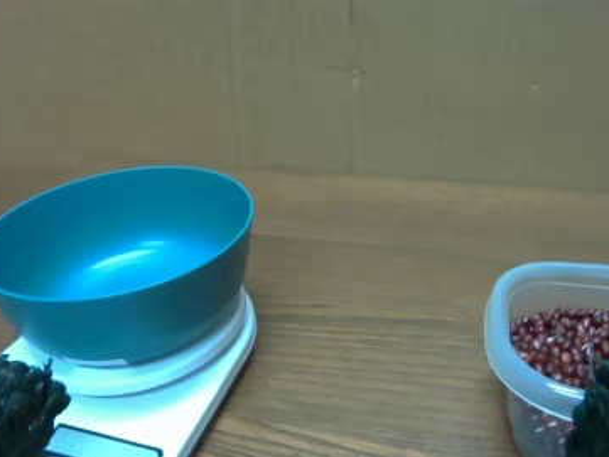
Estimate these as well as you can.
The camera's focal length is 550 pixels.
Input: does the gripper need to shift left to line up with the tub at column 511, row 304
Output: no
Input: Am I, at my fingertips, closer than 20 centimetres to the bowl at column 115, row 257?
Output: no
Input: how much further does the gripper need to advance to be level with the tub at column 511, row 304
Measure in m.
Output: ~0.188 metres
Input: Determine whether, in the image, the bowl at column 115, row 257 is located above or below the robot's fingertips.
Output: above
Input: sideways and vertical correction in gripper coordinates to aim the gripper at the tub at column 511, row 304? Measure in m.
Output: right: 0.109 metres and down: 0.118 metres
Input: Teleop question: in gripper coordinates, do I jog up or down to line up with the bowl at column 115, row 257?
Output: down
